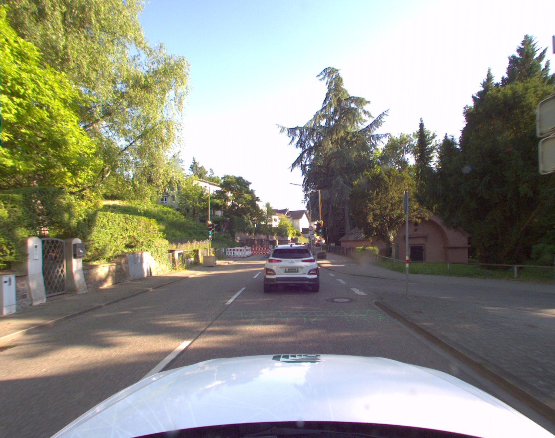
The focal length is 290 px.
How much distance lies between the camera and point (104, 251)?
492 inches

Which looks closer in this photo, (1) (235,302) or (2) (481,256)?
(1) (235,302)

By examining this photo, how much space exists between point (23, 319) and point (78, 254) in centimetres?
362

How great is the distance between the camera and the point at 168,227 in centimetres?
3932

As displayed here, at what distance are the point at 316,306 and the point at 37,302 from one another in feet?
25.5

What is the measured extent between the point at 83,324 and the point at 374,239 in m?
22.2

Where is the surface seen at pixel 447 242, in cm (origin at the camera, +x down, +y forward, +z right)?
(208, 2485, 1498)

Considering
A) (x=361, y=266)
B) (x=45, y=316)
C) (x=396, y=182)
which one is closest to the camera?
(x=45, y=316)

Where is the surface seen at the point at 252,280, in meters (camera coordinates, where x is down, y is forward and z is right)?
(2.68, 12.82, -1.05)

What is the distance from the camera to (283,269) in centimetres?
873

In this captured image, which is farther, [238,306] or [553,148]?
[238,306]

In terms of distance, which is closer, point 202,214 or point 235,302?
point 235,302

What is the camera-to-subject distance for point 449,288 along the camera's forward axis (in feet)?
32.1

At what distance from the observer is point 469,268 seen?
14.0m

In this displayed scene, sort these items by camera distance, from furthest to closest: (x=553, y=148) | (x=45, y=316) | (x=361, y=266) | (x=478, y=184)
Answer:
(x=361, y=266) > (x=478, y=184) > (x=45, y=316) > (x=553, y=148)

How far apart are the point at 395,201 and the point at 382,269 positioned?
20.1 feet

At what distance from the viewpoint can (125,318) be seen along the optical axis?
6913 millimetres

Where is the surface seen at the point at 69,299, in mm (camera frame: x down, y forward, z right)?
(2487, 9295, -6397)

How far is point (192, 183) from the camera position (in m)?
58.7

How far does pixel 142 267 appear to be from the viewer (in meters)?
14.9

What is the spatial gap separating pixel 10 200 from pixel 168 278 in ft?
24.7

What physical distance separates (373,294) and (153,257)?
39.6 ft

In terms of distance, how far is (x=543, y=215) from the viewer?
10905 millimetres
